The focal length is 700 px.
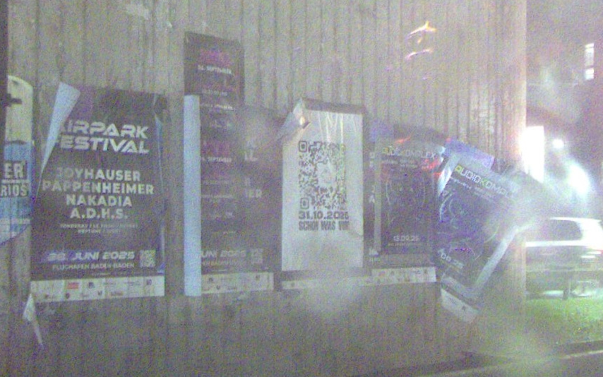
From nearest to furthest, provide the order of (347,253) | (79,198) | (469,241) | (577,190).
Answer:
(79,198)
(347,253)
(469,241)
(577,190)

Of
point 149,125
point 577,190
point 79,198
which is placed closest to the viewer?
point 79,198

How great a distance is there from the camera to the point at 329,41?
3634 millimetres

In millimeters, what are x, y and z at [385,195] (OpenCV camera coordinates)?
(438, 42, 3911)

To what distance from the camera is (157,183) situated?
2.95 meters

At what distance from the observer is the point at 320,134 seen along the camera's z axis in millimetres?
3566

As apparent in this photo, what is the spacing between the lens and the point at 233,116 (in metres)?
3.22

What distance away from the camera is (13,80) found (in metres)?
2.52

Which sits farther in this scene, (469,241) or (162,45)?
(469,241)

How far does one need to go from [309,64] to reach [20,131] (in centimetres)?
155

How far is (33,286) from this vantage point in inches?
101

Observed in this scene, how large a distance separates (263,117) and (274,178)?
0.29 metres

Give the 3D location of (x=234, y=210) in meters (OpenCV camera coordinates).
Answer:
(-0.31, 0.10, 3.20)

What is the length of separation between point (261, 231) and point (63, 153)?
1034 millimetres

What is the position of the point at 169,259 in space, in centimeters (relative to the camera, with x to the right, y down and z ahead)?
(-58, 30, 297)

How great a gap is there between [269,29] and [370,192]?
3.29ft

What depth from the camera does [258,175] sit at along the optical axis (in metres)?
3.30

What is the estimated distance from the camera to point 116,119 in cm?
281

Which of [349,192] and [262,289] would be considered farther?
[349,192]

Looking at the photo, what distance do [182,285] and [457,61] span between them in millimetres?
2280

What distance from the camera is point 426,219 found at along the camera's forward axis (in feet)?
13.4

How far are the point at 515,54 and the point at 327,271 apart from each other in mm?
2053

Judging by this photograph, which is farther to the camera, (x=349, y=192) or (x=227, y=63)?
(x=349, y=192)
